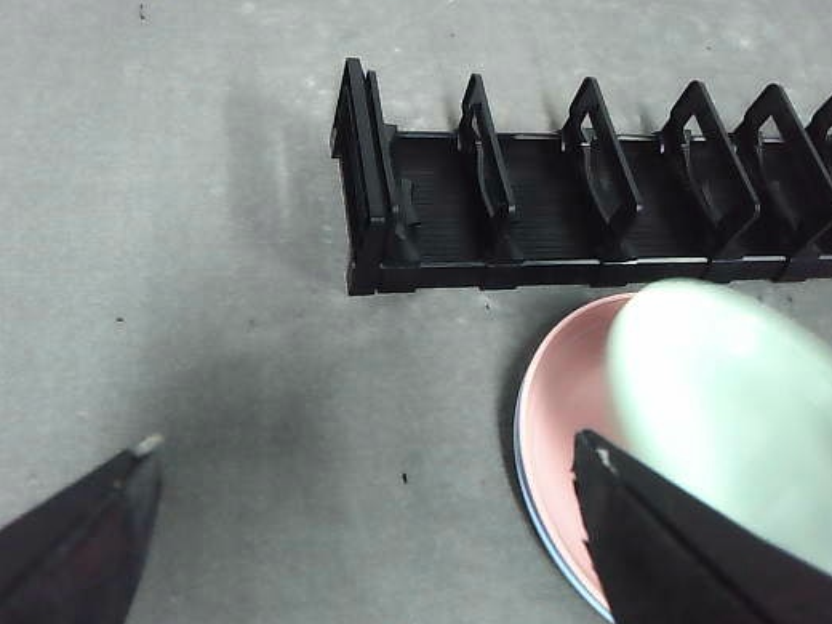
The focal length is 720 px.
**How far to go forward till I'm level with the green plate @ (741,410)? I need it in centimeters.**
Around 23.6cm to go.

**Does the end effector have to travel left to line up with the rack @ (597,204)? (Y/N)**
N

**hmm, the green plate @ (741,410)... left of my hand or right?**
Right, as far as I can tell.

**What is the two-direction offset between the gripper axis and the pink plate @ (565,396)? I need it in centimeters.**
Shift 11.0cm right and 13.3cm down.

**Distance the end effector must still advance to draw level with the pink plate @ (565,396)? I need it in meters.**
The pink plate @ (565,396): 0.257m.

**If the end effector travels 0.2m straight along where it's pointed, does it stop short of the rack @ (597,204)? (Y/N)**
Y

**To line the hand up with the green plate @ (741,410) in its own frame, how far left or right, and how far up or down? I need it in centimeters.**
Shift 19.8cm right and 13.0cm down.

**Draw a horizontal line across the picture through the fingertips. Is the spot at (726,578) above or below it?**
In the picture, the spot at (726,578) is below the fingertips.

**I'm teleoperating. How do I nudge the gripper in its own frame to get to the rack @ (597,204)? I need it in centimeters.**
You'd move 14.5cm right, 4.5cm down and 34.9cm forward.

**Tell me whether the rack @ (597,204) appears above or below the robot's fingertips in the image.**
The rack @ (597,204) appears above the robot's fingertips in the image.

